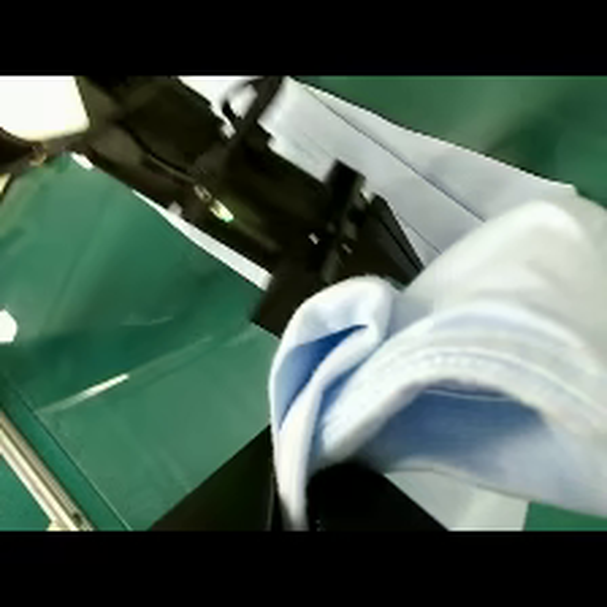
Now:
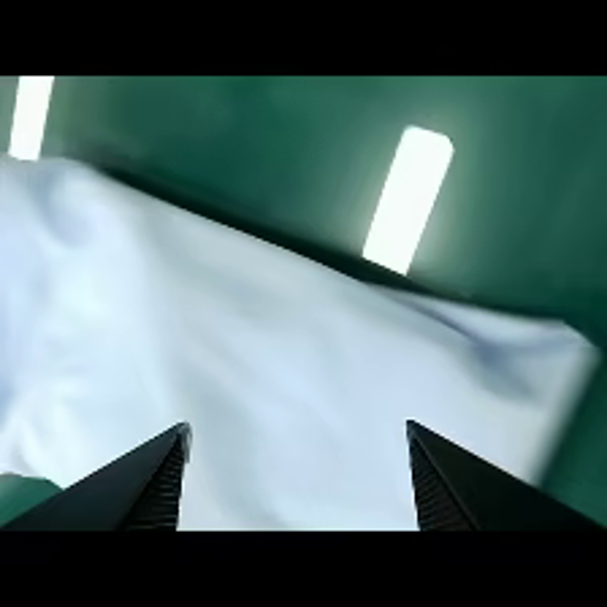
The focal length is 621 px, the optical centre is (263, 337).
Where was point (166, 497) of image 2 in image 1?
on the gripper
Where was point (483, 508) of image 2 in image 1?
on the gripper
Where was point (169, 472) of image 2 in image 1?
on the gripper
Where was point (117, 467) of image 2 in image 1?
on the gripper
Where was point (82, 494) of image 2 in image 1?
on the gripper
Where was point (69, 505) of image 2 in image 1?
on the gripper
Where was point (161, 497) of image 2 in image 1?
on the gripper
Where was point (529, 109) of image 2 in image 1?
out of view
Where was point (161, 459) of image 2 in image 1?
on the gripper
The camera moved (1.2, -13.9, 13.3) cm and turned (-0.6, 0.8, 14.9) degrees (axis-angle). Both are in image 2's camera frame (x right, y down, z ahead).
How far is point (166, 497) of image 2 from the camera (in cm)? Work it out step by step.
Match in image 1: it moves with the camera, so can't triangulate
Estimated depth ~ 14.6 cm
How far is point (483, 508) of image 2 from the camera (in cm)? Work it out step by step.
Match in image 1: it moves with the camera, so can't triangulate
Estimated depth ~ 11.4 cm
